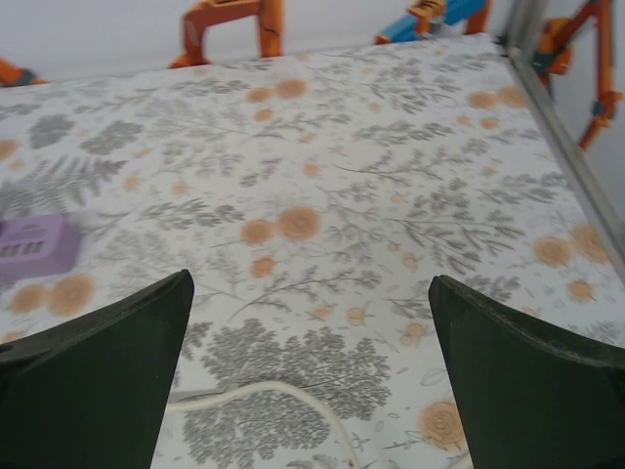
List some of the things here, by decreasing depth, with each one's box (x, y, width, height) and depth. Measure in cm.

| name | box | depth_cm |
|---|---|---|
| blue tube | [394, 28, 24, 15] | 53.2 |
| blue tube | [380, 15, 37, 27] | 51.9 |
| purple box | [0, 214, 81, 69] | 33.9 |

